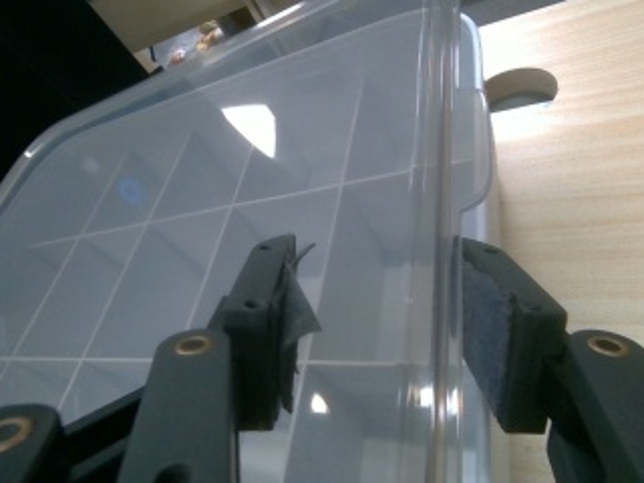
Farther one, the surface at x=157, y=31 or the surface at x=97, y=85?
the surface at x=157, y=31

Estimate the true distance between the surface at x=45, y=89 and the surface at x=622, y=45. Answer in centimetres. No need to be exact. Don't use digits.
one hundred twenty-two centimetres

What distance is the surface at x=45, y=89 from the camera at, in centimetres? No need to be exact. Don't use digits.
one hundred eight centimetres

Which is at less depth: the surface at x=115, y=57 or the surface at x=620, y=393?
the surface at x=620, y=393

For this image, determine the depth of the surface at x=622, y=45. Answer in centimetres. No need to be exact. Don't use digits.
twenty-four centimetres

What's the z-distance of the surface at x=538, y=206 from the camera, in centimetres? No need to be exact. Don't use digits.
twenty-one centimetres

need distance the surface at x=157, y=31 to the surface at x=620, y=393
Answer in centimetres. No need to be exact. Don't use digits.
one hundred sixty-five centimetres

